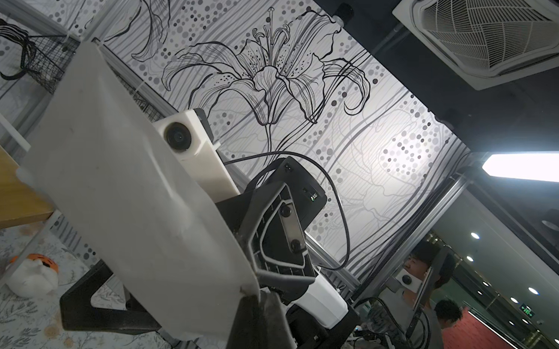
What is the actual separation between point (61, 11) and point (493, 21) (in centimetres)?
236.8

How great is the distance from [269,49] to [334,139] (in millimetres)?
309

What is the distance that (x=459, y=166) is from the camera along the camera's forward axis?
78.1cm

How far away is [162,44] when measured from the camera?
0.696 meters

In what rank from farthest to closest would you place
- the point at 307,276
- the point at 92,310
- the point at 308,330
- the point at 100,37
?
1. the point at 100,37
2. the point at 308,330
3. the point at 307,276
4. the point at 92,310

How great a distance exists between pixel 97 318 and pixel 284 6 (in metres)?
0.796

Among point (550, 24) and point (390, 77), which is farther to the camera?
point (550, 24)

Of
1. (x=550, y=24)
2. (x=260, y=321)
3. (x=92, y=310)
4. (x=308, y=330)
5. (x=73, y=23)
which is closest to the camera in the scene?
(x=260, y=321)

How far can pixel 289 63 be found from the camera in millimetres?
728

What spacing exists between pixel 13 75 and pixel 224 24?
556 mm

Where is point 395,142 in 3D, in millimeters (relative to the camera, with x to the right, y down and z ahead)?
(329, -89, 767)

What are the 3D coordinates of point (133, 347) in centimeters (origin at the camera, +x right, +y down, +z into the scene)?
(-35.8, 39.5, 60.5)

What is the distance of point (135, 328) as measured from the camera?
0.148m

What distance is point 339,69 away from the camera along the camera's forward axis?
73.9 cm

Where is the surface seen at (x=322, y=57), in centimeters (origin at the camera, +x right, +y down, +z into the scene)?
(12.2, -31.9, 73.3)

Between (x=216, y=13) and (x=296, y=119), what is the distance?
37.2 centimetres

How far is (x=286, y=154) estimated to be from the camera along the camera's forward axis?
744mm

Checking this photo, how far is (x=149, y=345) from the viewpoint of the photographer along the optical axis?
64.3cm

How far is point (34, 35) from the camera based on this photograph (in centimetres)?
52.1

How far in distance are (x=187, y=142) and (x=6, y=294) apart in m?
0.602

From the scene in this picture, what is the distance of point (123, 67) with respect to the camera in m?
0.671

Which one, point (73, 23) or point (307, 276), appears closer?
point (307, 276)

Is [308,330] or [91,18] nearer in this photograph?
[308,330]
